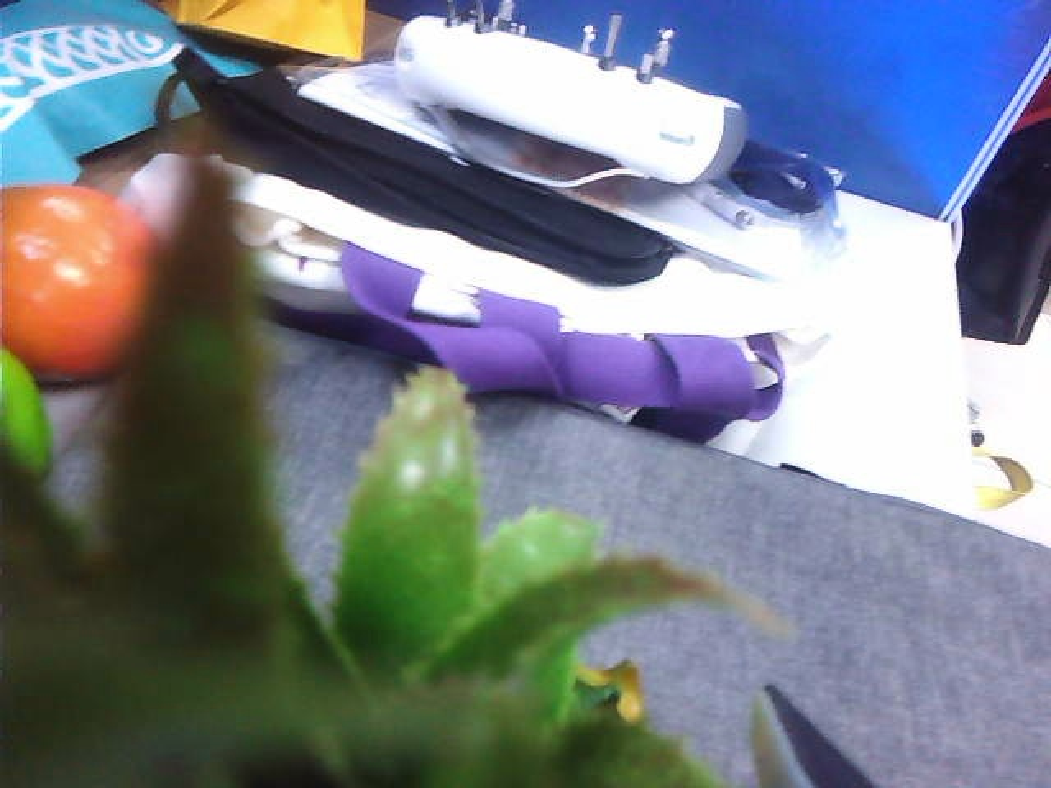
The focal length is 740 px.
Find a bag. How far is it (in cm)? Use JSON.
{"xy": [286, 135], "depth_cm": 36.1}
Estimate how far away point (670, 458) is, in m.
0.310
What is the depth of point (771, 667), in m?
0.261
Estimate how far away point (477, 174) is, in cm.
37.8
